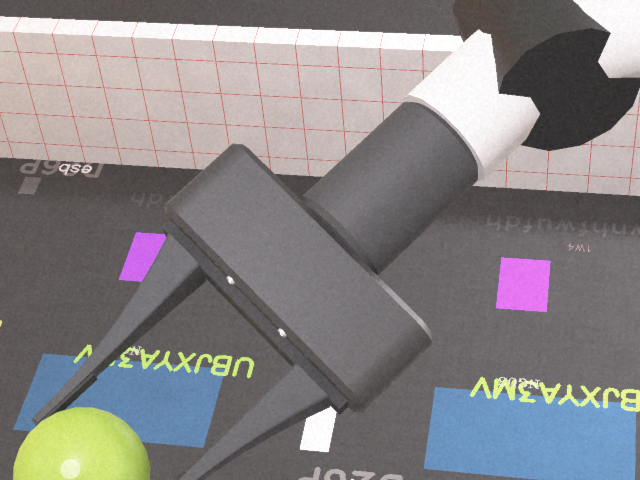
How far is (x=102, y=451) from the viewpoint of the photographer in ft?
1.972

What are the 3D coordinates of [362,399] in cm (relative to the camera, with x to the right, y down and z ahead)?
(1.9, 7.1, 62.2)

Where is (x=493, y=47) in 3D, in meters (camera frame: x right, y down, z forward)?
(0.081, -0.090, 0.653)

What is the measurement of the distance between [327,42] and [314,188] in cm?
48.3

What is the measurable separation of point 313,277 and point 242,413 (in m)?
0.420

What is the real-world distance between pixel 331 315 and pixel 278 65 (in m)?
0.535

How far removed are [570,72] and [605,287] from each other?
47.8 centimetres

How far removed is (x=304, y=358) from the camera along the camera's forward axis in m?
0.631

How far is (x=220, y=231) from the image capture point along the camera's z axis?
0.639 metres

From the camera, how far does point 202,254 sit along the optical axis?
645 millimetres

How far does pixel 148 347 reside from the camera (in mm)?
1087

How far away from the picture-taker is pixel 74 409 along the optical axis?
2.033 ft

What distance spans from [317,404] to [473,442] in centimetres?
40.0

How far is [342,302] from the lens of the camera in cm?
63.0

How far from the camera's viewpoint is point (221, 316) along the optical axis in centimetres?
110.5

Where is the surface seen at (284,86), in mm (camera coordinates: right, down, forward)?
(-29, -126, 1146)

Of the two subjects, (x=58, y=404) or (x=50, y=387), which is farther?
(x=50, y=387)

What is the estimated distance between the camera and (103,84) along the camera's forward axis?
1178 mm

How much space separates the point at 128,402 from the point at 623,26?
550 millimetres

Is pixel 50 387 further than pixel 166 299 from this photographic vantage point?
Yes

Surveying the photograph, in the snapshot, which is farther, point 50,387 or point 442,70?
point 50,387
